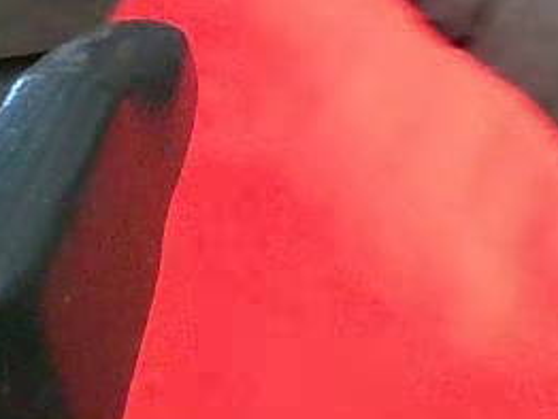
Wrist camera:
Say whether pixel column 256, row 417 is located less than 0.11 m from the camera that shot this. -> No
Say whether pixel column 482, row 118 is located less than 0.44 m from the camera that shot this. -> Yes
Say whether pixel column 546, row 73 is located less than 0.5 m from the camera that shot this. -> Yes
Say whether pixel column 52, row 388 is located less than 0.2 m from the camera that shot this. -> Yes
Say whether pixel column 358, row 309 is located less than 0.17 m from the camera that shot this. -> No
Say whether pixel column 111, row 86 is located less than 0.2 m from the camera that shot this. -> Yes
